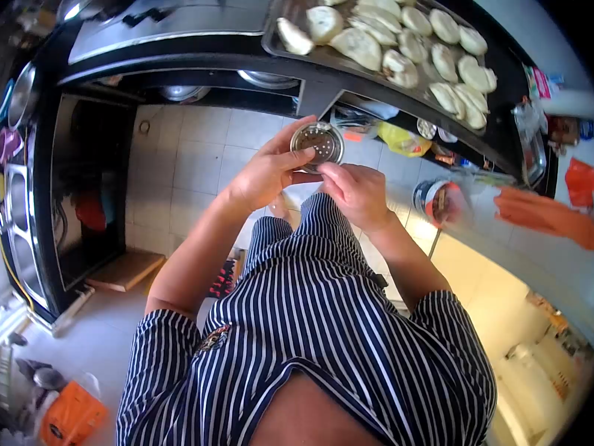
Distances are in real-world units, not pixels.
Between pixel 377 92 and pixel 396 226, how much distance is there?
42.0cm

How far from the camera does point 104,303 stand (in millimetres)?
835

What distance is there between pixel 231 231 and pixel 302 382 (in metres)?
0.225

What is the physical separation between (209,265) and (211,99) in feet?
3.504

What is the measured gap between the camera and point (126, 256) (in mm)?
1264

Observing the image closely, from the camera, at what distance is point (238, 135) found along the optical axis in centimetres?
117.6

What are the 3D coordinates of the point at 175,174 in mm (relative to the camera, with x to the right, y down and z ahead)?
(-723, -300, 1213)

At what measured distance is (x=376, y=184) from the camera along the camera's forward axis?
31.6 cm

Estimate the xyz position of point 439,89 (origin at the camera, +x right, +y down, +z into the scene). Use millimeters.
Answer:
(359, -325, 405)

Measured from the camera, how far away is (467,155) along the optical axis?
92.9 cm

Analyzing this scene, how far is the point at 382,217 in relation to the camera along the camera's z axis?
0.339m

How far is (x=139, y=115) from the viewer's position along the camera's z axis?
1.048 metres

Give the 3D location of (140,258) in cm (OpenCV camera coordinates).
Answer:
(-108.5, 24.4, 130.6)

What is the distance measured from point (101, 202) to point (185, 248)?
1.258 m

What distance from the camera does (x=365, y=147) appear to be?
122.0 centimetres

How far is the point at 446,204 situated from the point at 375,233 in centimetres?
112.4

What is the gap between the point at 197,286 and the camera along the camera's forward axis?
0.304 meters
